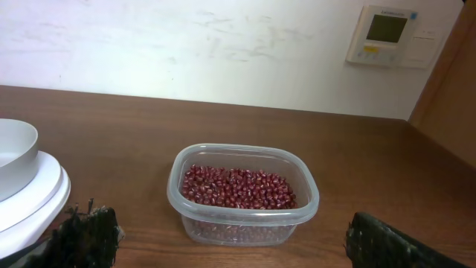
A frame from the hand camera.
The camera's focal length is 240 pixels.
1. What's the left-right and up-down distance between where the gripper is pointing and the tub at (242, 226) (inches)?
0.2 inches to the right, 4.6 inches down
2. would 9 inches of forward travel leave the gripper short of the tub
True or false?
false
